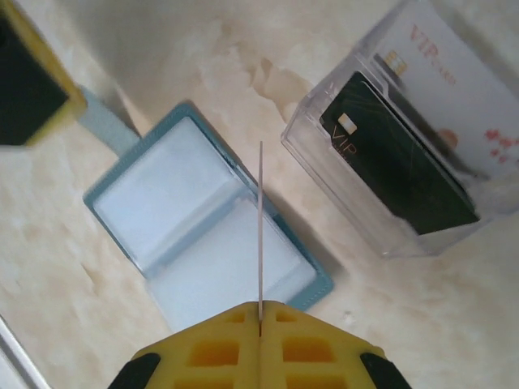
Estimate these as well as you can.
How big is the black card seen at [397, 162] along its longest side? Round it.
4 inches.
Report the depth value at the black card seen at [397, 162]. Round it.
6 inches.
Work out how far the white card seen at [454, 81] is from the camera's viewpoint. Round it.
6 inches.
